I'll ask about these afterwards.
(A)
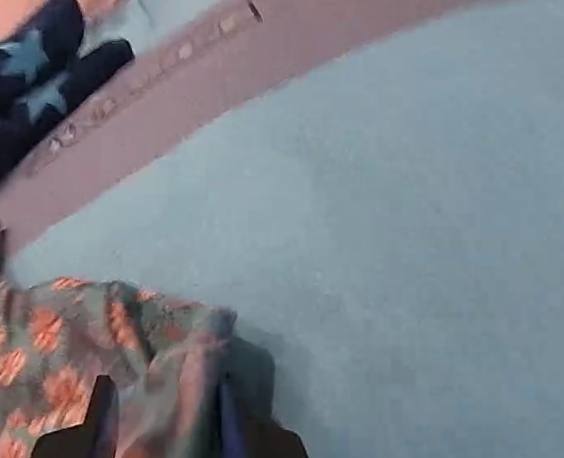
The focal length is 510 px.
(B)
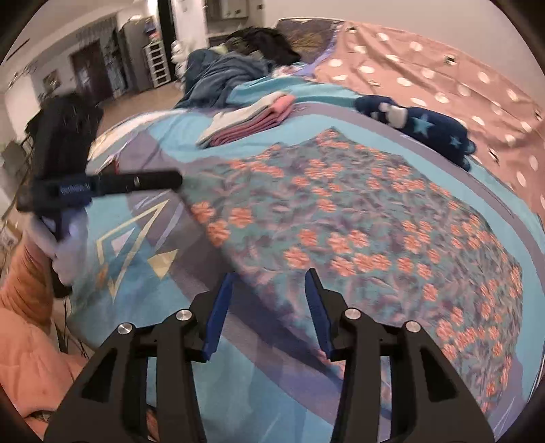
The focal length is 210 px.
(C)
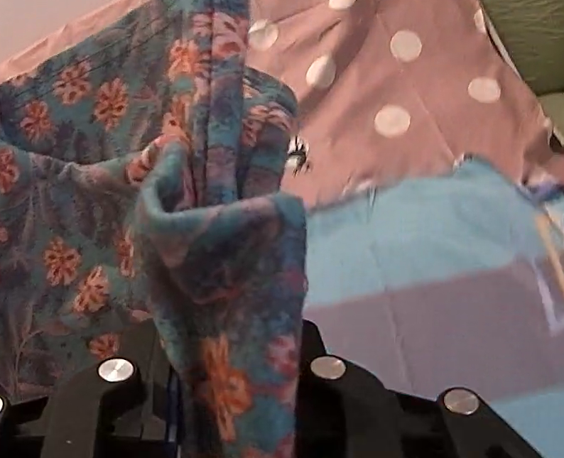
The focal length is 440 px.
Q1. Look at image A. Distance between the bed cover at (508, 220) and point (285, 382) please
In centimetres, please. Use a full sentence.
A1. The Euclidean distance from the bed cover at (508, 220) to point (285, 382) measures 7.1 centimeters.

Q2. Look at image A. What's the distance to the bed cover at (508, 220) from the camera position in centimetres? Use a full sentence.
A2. The bed cover at (508, 220) is at a depth of 12.3 centimeters.

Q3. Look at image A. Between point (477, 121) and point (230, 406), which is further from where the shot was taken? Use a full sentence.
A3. Out of point (230, 406) and point (477, 121), the one further from the camera is point (477, 121).

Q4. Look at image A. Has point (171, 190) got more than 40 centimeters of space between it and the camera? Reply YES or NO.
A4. NO

